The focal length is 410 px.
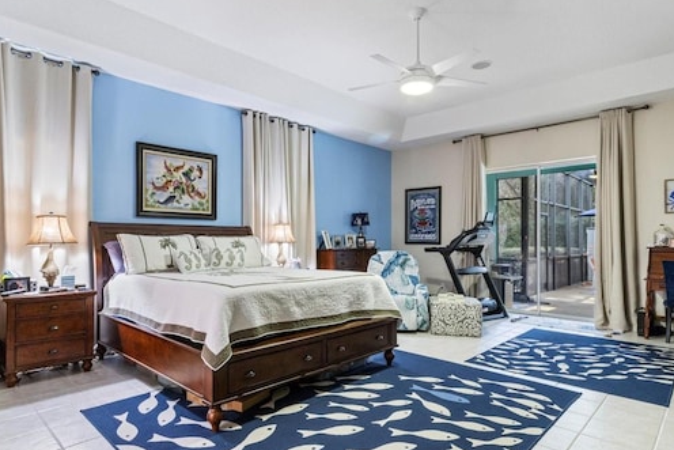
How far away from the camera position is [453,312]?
5120mm

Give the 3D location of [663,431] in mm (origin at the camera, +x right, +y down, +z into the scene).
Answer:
(1967, 1261, 2622)

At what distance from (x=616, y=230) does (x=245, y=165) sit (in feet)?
16.1

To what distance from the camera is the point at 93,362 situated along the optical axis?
3652mm

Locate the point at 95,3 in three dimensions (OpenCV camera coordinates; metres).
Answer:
(-2.07, -1.89, 3.46)

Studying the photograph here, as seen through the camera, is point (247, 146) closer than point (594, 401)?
No

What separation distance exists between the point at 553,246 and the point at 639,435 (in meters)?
5.17

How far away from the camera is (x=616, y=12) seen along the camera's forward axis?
409 centimetres

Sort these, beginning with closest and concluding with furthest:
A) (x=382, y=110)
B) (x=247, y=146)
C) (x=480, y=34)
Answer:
(x=480, y=34) < (x=247, y=146) < (x=382, y=110)

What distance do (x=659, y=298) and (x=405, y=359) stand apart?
12.1 ft

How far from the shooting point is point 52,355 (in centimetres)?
320

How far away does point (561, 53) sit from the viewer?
4949 mm

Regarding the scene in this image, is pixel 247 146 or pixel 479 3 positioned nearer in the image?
pixel 479 3

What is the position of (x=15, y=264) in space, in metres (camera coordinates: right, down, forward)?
(-2.93, 0.36, 3.47)

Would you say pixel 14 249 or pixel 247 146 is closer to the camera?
pixel 14 249

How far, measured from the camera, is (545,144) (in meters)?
6.63

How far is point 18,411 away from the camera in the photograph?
8.43 feet

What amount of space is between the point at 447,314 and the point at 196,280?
10.7 feet

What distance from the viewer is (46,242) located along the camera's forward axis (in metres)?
3.36

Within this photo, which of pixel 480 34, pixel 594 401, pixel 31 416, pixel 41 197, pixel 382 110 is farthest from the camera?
pixel 382 110

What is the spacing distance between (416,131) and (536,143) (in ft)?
5.97

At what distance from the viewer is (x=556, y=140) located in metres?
6.53

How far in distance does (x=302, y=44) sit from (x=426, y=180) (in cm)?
408
